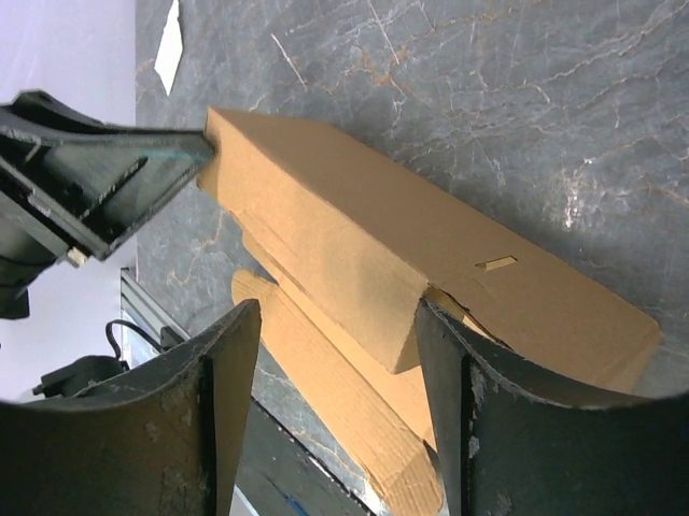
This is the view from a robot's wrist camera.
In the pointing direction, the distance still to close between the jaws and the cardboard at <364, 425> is 1.9 cm.
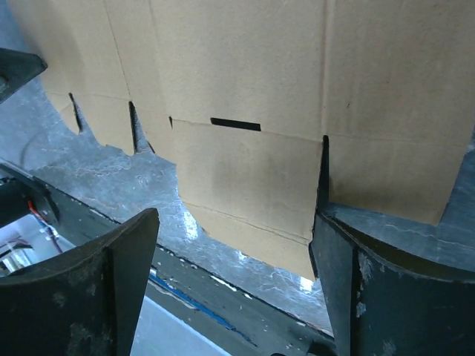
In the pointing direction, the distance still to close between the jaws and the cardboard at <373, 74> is 1.8 cm.
